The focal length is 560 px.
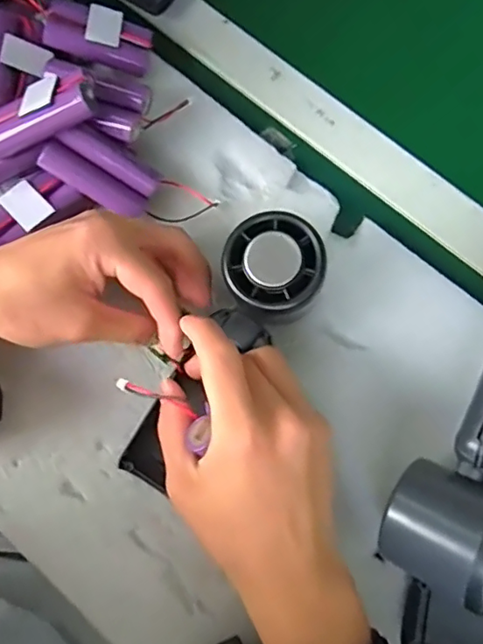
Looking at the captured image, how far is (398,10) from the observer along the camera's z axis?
528 mm

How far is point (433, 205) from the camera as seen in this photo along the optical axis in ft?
1.222

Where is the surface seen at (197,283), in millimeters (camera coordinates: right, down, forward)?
(-26, -24, 328)

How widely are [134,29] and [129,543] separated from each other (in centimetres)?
32.1

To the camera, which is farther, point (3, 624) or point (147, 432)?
point (3, 624)

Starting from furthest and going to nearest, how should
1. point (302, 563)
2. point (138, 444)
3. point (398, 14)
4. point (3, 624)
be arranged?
1. point (398, 14)
2. point (3, 624)
3. point (138, 444)
4. point (302, 563)

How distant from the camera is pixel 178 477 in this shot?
27.3 centimetres

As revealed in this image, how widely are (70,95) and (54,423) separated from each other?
0.182m

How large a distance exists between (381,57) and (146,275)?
1.361 feet

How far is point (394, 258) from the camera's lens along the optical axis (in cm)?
35.4

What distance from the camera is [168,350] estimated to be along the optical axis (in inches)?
11.86

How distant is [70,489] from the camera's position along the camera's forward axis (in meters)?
0.313

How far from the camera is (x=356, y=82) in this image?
57.4 cm

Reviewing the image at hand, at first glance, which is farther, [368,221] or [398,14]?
[398,14]

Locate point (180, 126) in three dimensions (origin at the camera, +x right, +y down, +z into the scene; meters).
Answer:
(-0.042, -0.134, 0.374)

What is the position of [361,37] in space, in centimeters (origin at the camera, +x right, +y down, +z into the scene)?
(12.0, -28.7, 54.8)

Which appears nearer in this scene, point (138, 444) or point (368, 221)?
point (138, 444)

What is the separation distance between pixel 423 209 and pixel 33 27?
0.919 feet

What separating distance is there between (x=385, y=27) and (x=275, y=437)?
467 mm

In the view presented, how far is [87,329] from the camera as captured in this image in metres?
0.287

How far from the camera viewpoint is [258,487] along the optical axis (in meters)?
0.250

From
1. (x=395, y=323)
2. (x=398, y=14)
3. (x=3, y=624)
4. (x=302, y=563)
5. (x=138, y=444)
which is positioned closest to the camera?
(x=302, y=563)

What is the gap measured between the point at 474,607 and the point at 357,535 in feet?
0.234
